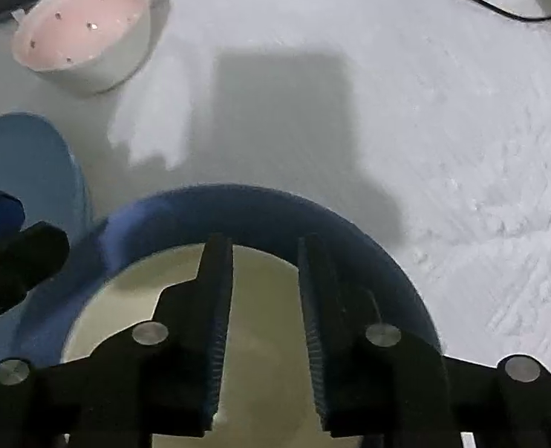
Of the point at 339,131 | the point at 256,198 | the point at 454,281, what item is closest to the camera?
the point at 256,198

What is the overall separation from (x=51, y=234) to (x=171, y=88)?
8.45 inches

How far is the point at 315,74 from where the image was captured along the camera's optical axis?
30.4 cm

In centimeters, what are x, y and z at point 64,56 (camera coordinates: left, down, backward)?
(18.3, -13.8, -34.5)

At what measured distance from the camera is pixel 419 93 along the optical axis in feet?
0.924

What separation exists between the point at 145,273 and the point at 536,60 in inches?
11.35

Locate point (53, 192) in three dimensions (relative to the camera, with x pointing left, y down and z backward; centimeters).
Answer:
(14.1, -1.5, -26.8)

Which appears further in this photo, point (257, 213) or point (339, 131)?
point (339, 131)

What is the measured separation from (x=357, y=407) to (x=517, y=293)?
7.17 inches

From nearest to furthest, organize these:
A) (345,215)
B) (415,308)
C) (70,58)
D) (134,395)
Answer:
(134,395) < (415,308) < (345,215) < (70,58)

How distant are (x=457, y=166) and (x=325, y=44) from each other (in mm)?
135

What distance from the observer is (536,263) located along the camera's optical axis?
0.220 metres

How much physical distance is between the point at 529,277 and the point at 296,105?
0.598ft

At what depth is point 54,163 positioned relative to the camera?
269 millimetres

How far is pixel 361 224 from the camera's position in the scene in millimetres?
252

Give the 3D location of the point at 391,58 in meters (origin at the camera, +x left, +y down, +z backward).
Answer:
(-0.083, -0.113, -0.298)

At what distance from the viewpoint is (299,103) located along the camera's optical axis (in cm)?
29.6

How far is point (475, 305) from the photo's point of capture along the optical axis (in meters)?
0.220

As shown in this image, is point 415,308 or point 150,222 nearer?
point 415,308

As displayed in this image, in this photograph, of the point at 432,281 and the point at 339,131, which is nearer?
the point at 432,281

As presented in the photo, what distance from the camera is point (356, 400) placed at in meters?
0.075

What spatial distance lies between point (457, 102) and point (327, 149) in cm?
9.3

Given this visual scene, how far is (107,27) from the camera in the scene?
0.356m
